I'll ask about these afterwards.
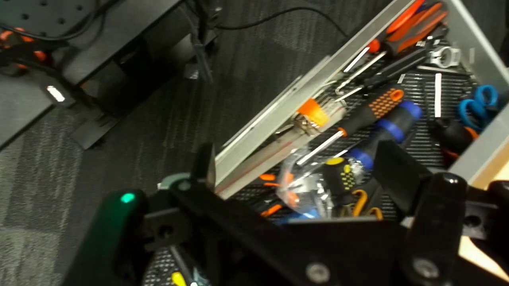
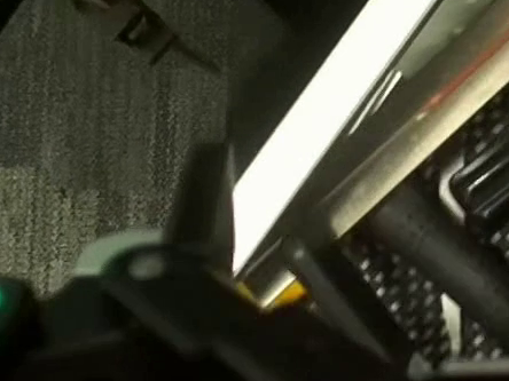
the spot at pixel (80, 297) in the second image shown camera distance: 111 mm
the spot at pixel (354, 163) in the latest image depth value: 284 mm
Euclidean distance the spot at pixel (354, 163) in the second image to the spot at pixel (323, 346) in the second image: 201 mm
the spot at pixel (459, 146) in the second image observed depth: 284 mm
